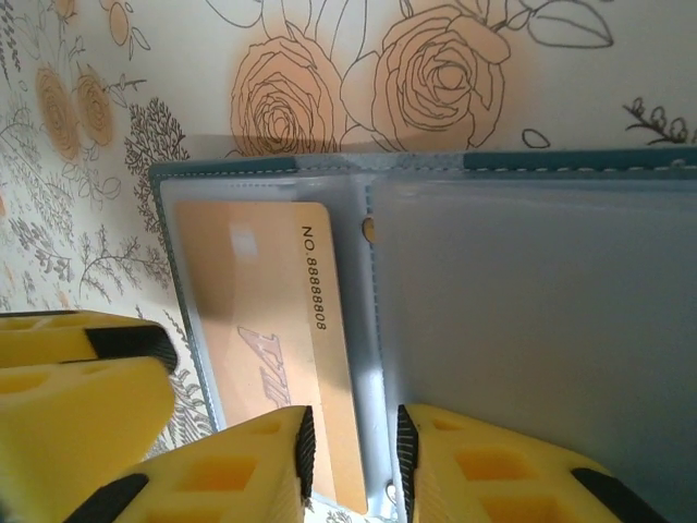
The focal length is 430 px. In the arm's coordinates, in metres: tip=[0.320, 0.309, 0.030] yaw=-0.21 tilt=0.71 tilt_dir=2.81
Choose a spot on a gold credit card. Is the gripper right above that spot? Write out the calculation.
Gold credit card: pixel (259, 256)
Where the gripper would land: (371, 410)
Error right in the picture ≈ -0.030 m
Error up in the picture ≈ 0.032 m
Picture right, in the arm's axes = (cos(yaw), sin(yaw)) = (cos(-0.21), sin(-0.21)) = (0.978, -0.208)
Picture up, in the arm's axes = (-sin(yaw), cos(yaw)) = (0.208, 0.978)
Move = error right · picture right + error up · picture up = -0.030 · (0.978, -0.208) + 0.032 · (0.208, 0.978) = (-0.023, 0.038) m
New position = tip + move = (0.320, 0.309) + (-0.023, 0.038) = (0.297, 0.347) m
Length of the move = √((-0.023)² + 0.038²) = 0.044 m
Lined up (within 0.02 m)? 0.044 ≥ 0.02, so no
